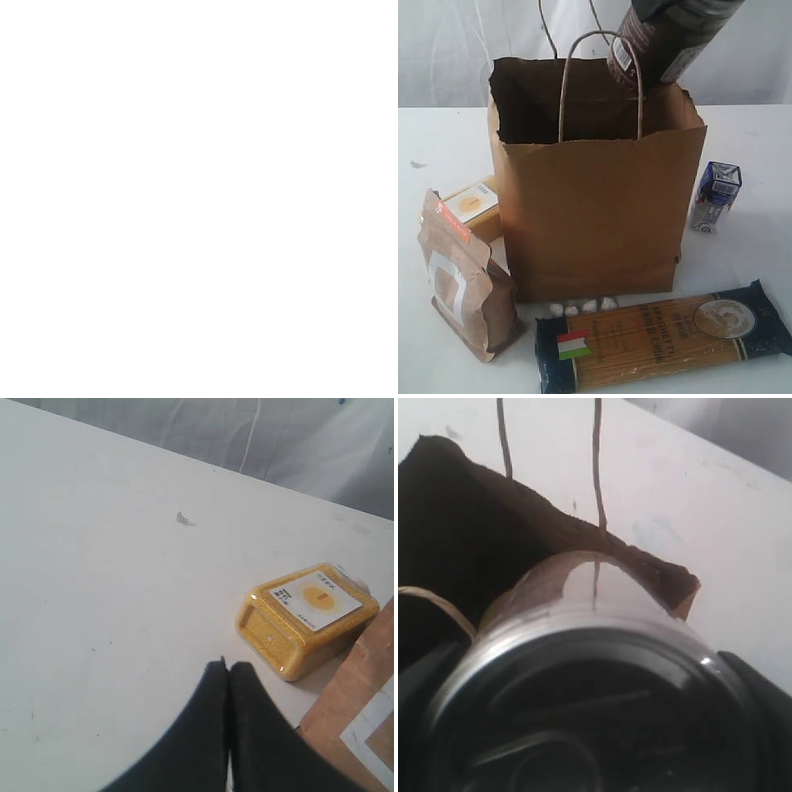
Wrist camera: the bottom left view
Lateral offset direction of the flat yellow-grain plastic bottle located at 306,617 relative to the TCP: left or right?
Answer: right
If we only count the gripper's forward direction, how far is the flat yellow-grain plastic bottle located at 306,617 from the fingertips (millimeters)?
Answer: around 236mm
